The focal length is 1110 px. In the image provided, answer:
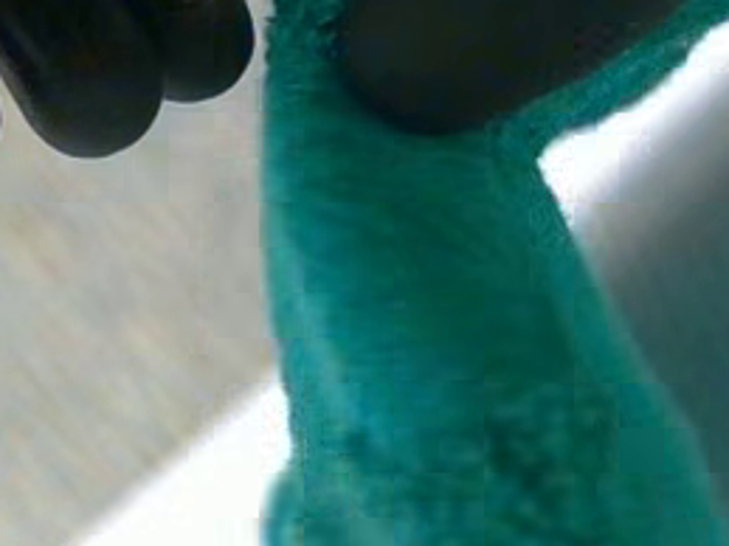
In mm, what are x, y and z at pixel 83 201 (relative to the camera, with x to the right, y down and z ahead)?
(-157, -40, 602)

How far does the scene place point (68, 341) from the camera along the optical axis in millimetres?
614

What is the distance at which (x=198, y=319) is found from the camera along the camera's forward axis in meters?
0.633

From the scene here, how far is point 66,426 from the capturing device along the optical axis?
622mm

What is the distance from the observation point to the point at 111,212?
23.93 inches

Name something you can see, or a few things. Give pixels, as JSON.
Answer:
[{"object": "green towel", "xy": [499, 471]}]

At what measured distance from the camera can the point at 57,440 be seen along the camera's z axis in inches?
24.50

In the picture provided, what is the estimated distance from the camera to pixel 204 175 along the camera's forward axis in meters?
0.619

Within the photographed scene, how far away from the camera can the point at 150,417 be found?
24.99 inches

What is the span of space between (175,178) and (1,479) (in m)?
0.197

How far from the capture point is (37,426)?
61.7 centimetres

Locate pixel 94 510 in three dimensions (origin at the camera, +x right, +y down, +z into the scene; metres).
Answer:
(-0.156, 0.136, 0.634)
